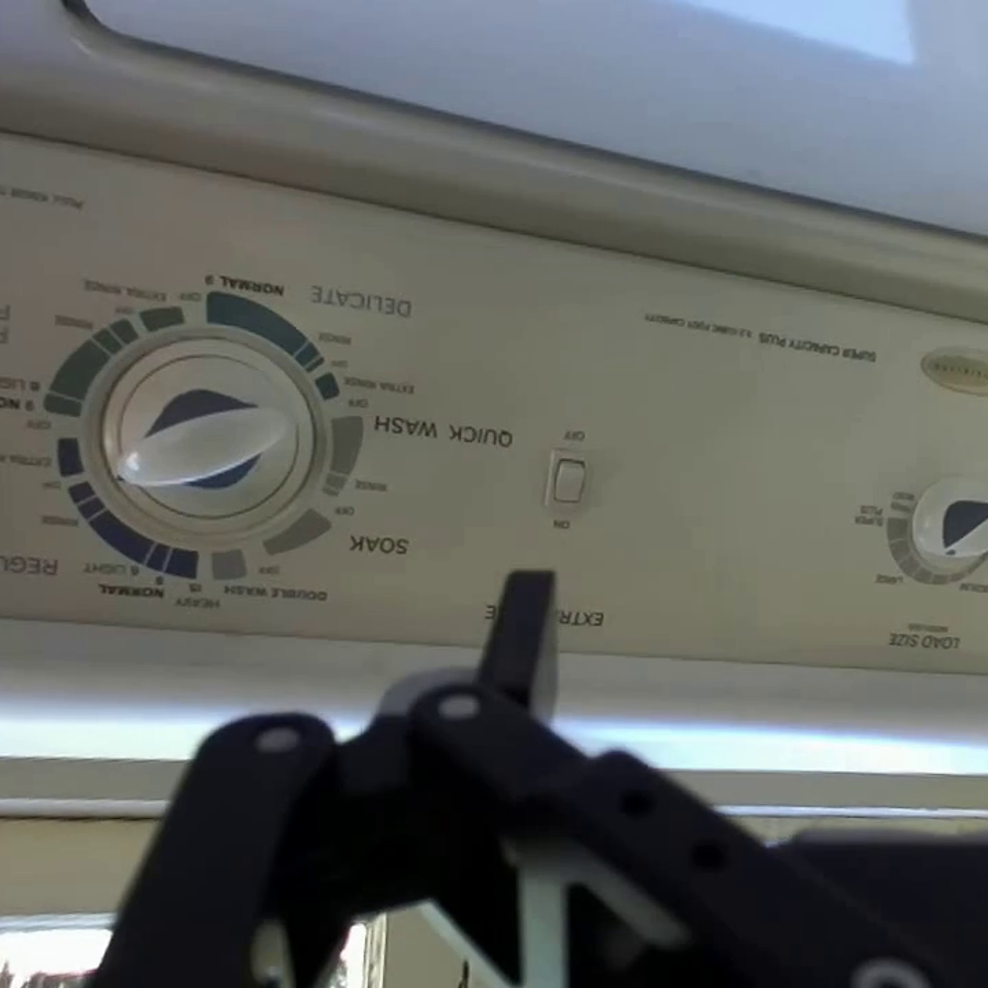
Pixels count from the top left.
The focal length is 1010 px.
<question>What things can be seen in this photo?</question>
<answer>A washing machine control panel with two dials and a rocker switch, part of the washer's lid, and a robot gripper are in view.</answer>
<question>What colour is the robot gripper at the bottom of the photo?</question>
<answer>The gripper is mostly black.</answer>
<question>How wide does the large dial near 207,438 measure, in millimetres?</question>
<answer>~89 millimeters</answer>
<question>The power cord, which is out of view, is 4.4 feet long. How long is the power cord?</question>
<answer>4.4 feet</answer>
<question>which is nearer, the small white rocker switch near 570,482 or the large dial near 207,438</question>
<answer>the large dial</answer>
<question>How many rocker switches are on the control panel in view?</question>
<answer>There is one rocker switch in view.</answer>
